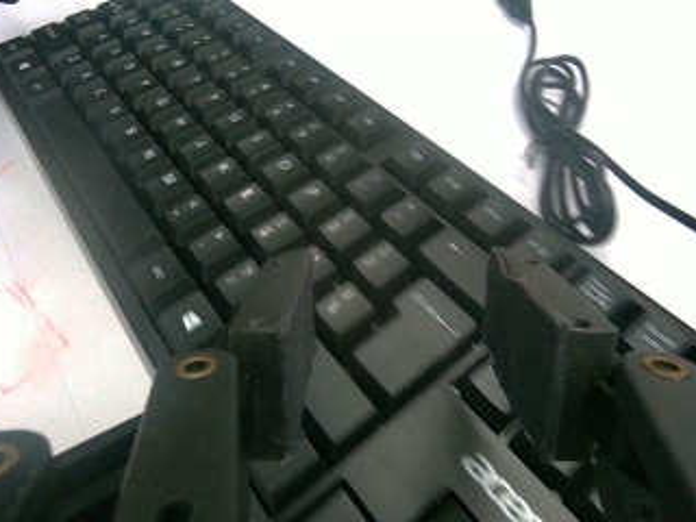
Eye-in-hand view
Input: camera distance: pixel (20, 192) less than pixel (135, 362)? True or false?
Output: False.
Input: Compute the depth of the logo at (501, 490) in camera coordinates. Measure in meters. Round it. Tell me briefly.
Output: Close to 0.11 m.
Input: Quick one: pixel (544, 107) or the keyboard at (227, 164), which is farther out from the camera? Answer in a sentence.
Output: Pixel (544, 107) lies farther out.
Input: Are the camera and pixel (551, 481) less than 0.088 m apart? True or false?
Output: False.
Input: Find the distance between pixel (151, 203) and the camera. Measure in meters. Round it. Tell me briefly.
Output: About 0.18 m.
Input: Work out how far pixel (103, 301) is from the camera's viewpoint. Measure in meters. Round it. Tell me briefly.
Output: 0.17 m or so.
